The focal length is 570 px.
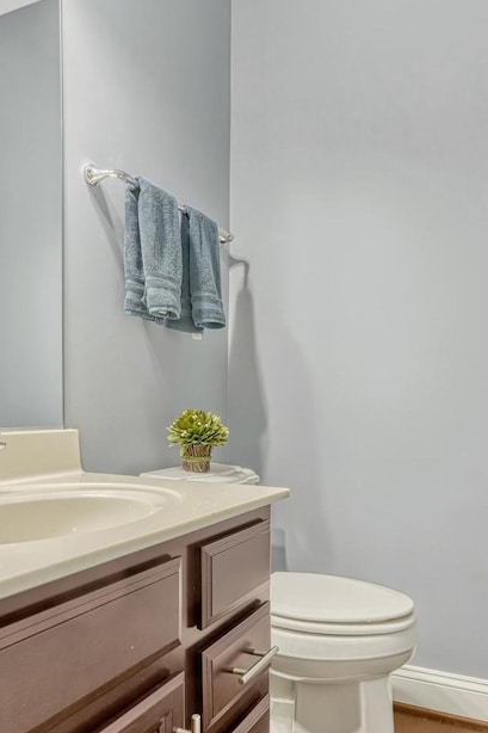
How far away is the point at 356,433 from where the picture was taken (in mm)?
1813

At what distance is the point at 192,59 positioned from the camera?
193 cm

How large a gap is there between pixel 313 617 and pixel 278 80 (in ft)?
5.67

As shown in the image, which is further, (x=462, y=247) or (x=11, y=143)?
(x=462, y=247)

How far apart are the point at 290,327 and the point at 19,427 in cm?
98

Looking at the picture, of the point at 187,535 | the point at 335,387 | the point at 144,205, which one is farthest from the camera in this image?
the point at 335,387

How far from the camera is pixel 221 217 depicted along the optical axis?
6.73 ft

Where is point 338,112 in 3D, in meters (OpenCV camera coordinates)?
(0.31, -0.80, 1.93)

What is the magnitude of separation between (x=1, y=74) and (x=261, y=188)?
957 millimetres

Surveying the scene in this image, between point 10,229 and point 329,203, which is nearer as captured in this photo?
point 10,229

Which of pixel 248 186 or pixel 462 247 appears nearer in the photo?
pixel 462 247

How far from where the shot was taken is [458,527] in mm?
1647

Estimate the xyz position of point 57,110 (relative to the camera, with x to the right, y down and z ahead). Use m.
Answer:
(-0.41, -0.56, 1.39)

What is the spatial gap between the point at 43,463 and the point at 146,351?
19.5 inches

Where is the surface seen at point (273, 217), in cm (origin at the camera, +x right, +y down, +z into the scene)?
(11, -50, 202)

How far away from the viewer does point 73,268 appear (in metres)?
1.41

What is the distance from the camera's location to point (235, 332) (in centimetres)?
205

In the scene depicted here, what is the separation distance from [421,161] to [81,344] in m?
1.15

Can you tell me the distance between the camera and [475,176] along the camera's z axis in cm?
171

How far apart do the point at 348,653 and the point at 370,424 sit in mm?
754

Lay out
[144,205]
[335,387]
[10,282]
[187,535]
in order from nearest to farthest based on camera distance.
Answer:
[187,535] → [10,282] → [144,205] → [335,387]

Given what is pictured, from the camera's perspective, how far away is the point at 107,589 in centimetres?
66

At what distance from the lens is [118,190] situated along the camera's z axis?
155 cm
